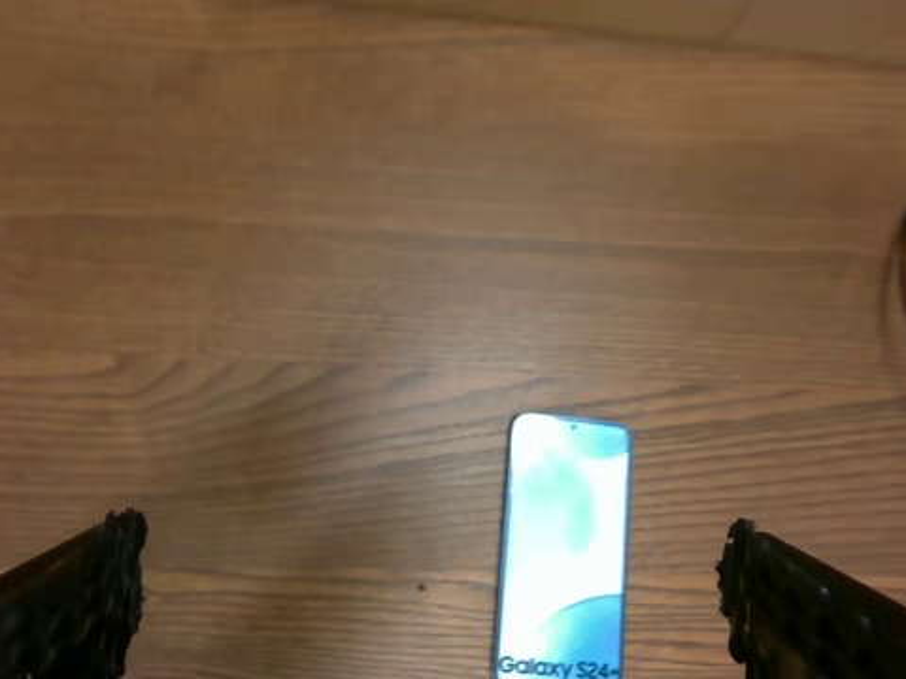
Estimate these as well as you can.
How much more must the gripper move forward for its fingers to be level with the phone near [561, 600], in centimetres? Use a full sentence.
To be level with the phone near [561, 600], the gripper must still advance 18.3 centimetres.
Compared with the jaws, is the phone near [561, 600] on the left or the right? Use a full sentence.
Compared with the jaws, the phone near [561, 600] is off to the right.
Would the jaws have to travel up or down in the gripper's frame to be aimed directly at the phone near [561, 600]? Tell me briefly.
Go down.
